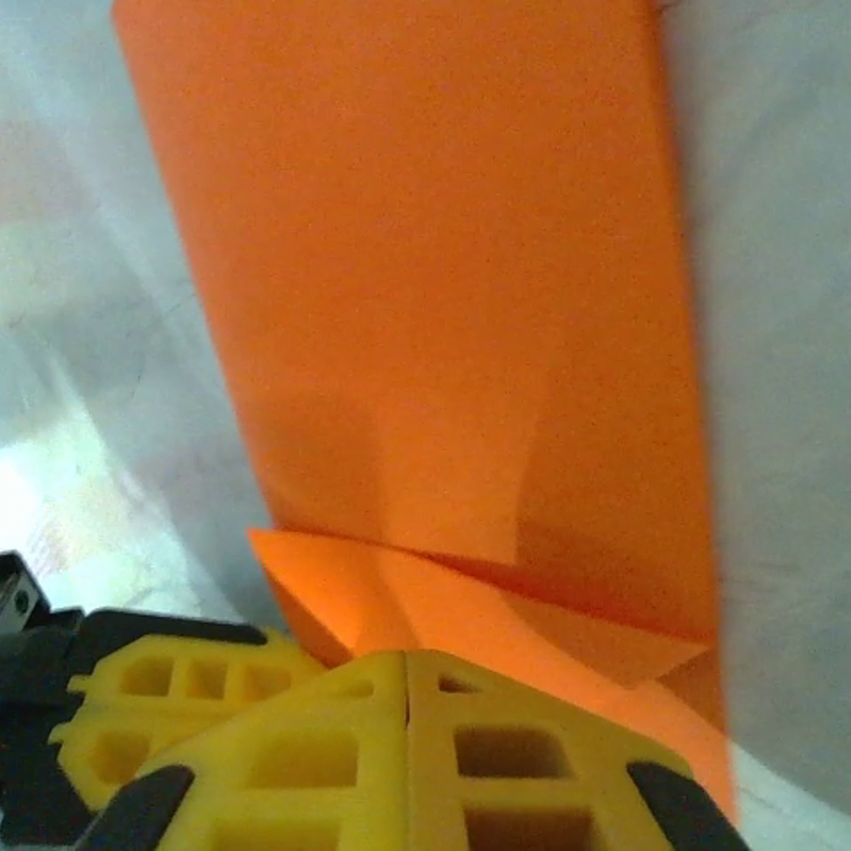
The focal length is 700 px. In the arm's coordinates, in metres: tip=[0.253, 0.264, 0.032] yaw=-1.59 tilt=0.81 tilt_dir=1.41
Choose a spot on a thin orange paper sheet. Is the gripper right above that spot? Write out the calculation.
Thin orange paper sheet: pixel (422, 190)
Spot straight below the gripper: (507, 621)
Offset right in the image ≈ -0.015 m
Offset up in the image ≈ 0.063 m
Image right, in the arm's axes = (cos(yaw), sin(yaw)) = (cos(-1.59), sin(-1.59)) = (-0.019, -1.000)
Image up, in the arm's axes = (-sin(yaw), cos(yaw)) = (1.000, -0.019)
Move = offset right * image right + offset up * image up = -0.015 * (-0.019, -1.000) + 0.063 * (1.000, -0.019) = (0.063, 0.014) m
Goal = tip + move = (0.253, 0.264) + (0.063, 0.014) = (0.316, 0.278) m
Distance to move = sqrt(0.063^2 + 0.014^2) = 0.065 m
Lined up (within 0.02 m)? 0.065 >= 0.02, so no
